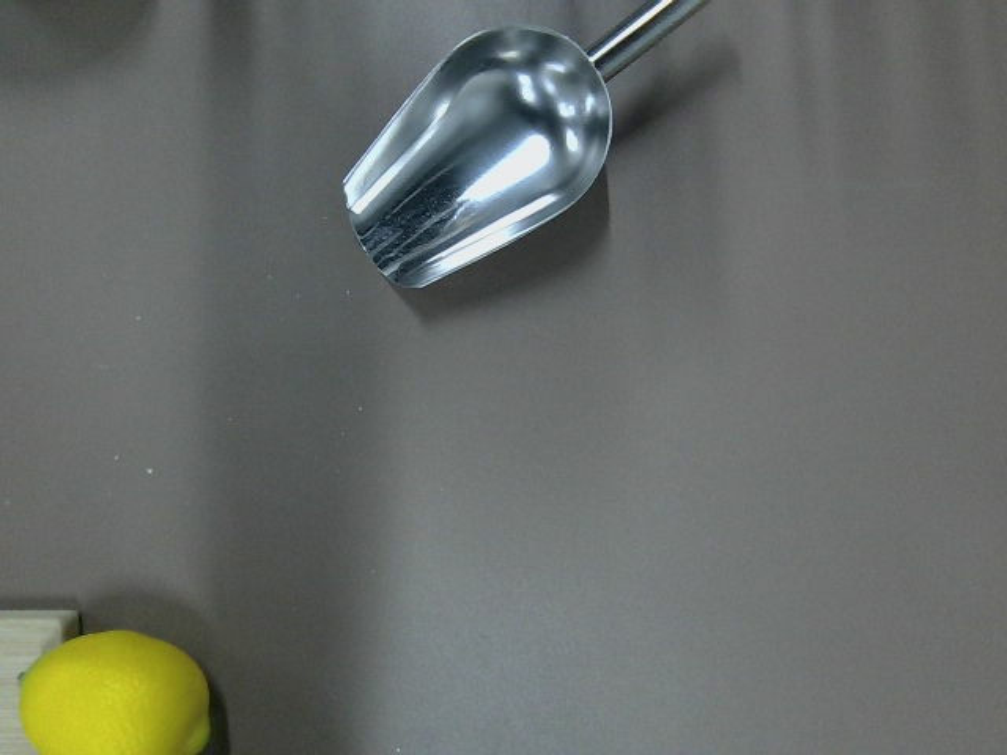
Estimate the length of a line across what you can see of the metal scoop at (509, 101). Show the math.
Physical span: about 9.4 cm
Endpoints: (455, 47), (592, 184)
Span in pixels = sqrt((592 - 455)^2 + (184 - 47)^2) = 194 px
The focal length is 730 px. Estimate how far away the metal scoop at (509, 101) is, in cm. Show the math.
Distance = focal length * physical span / span in pixels = 730 * 9.4 / 194 = 35.4 cm
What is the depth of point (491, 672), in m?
0.38
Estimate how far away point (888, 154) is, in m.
0.39
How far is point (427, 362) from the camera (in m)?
0.39
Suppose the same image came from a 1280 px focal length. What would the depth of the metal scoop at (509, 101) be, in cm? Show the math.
Distance = focal length * physical span / span in pixels = 1280 * 9.4 / 194 = 62.0 cm
